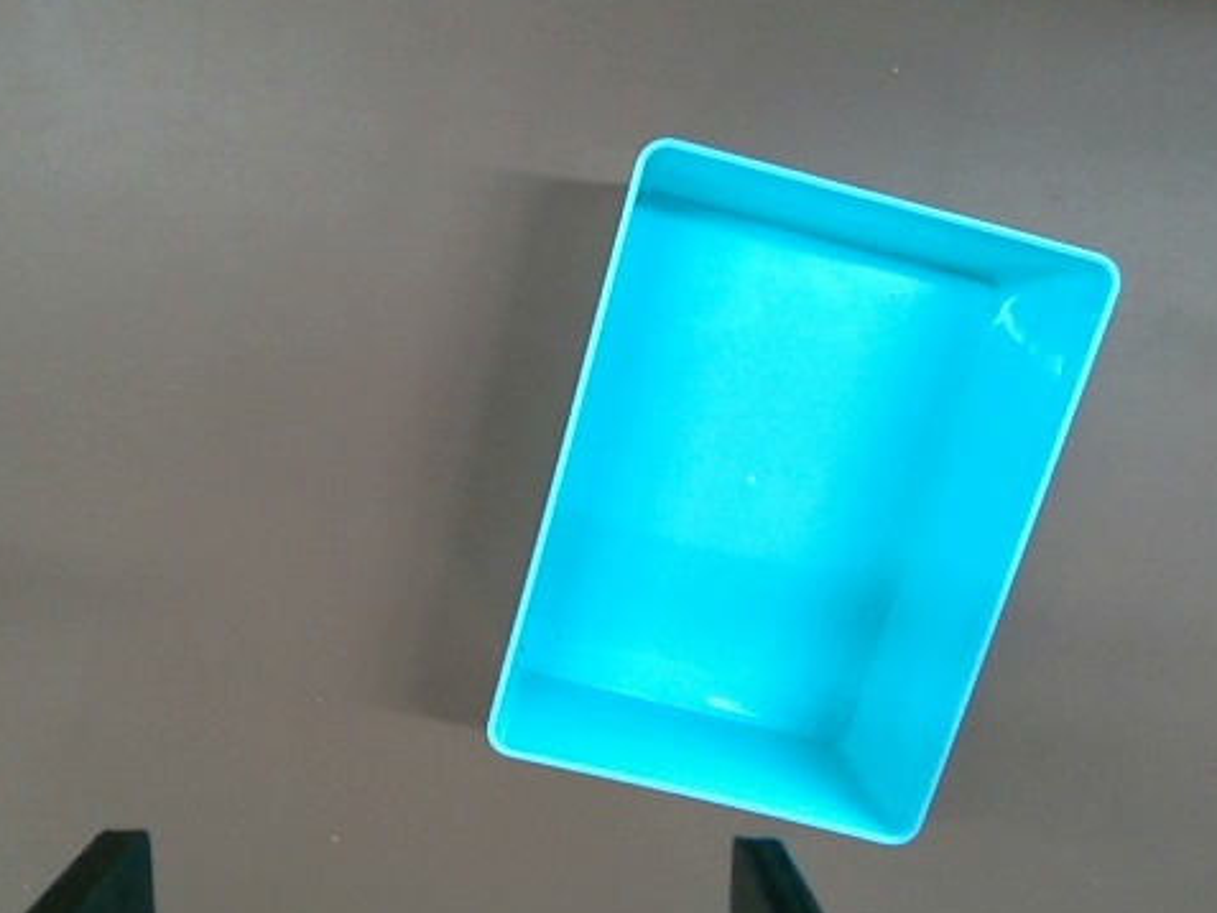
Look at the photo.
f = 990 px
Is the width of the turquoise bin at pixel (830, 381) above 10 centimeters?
Yes

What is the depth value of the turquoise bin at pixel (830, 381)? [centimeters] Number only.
57.8

